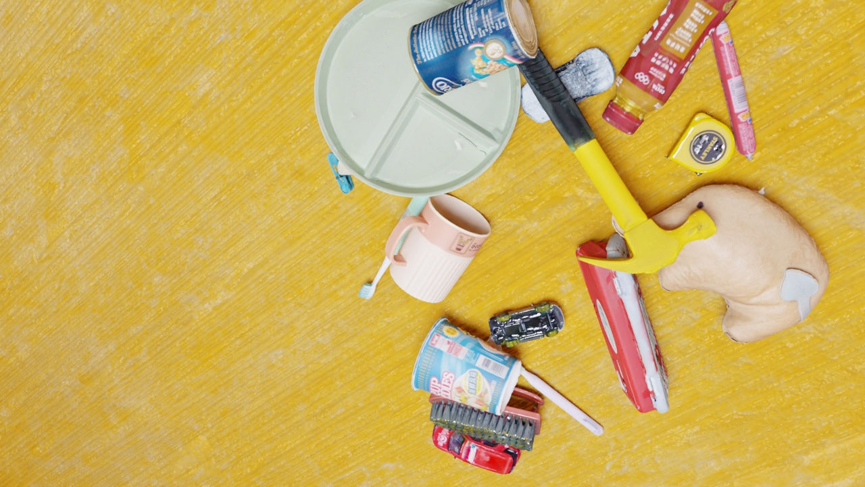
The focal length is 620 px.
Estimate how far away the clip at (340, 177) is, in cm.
77.0
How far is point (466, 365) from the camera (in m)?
0.70
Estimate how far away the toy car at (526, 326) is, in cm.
75.9
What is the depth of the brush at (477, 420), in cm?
79.3
